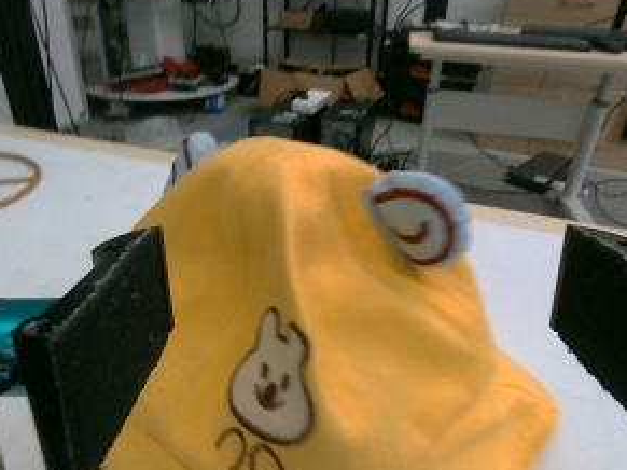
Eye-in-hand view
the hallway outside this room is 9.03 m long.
1. The surface at [563, 208] vs the point at [330, 333]: how much deeper into the scene is the first? Report lengths in centimetres.
176.1 cm
2. distance from camera to the surface at [149, 39]? Report lengths in centimetres.
286.1 cm
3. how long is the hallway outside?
the hallway is 9.03 m long.
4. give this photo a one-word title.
cloth
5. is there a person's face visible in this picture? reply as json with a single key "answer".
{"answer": "no"}
6. What's the depth of the surface at [341, 210] in this frame? Report lengths in centimetres.
17.8 cm
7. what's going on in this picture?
a yellow cloth item with a cartoon animal face and round blue-grey bits sits between two black gripper fingers over a white table, with a cluttered room behind.
